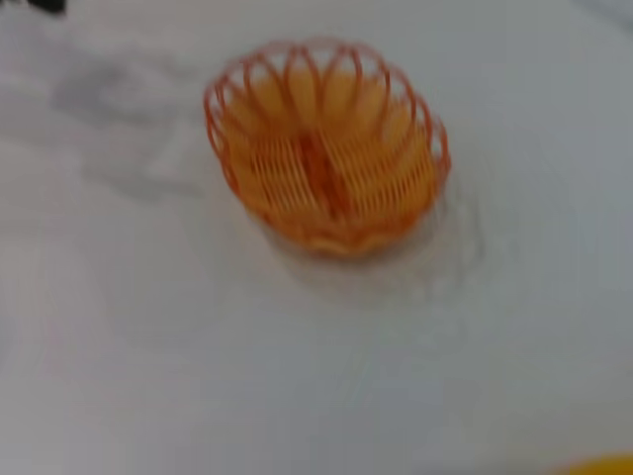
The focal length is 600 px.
deeper of point <125, 199> and point <613, 288> = Point <125, 199>.
Distance (point <300, 288>, point <66, 100>) = 245 millimetres.
point <66, 100> vs point <300, 288> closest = Point <300, 288>.
point <605, 443> or point <397, 62> nearer camera = Point <605, 443>.
